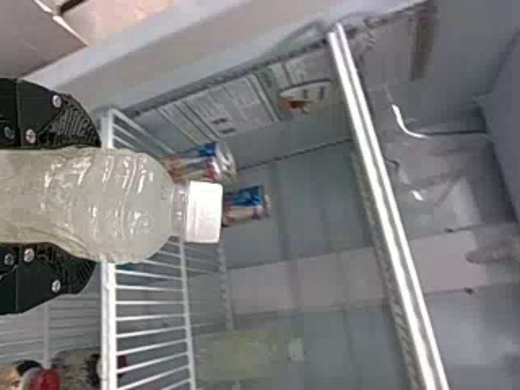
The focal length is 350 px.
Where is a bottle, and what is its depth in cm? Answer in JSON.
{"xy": [88, 199], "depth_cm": 14.6}
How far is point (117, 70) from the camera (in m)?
0.404
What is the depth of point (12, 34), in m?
1.234
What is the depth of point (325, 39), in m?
0.394
